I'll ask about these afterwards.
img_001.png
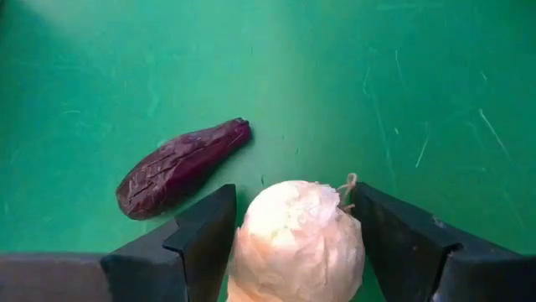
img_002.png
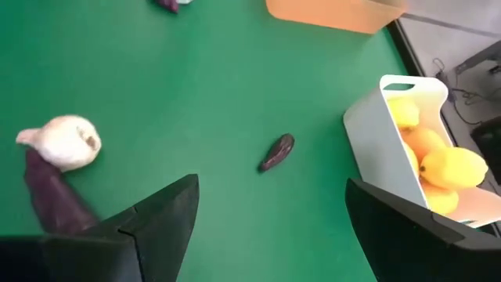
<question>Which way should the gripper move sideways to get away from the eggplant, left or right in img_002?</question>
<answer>right</answer>
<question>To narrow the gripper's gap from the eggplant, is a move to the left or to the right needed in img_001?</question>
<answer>left</answer>
